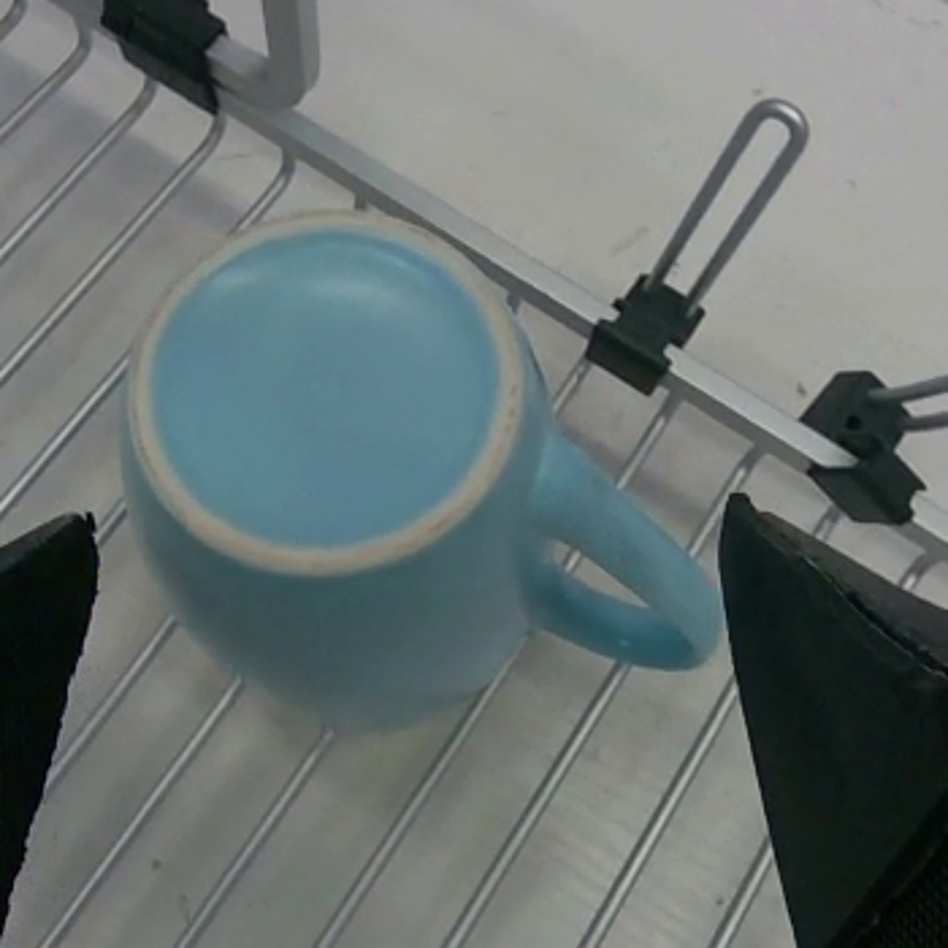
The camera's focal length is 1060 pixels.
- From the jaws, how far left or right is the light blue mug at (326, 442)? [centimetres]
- Left by 1.1 centimetres
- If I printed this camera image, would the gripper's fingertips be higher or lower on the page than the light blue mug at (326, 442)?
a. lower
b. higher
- a. lower
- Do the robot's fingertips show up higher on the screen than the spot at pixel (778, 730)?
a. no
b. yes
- b. yes
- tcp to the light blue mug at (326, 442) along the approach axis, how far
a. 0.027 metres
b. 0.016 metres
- b. 0.016 metres
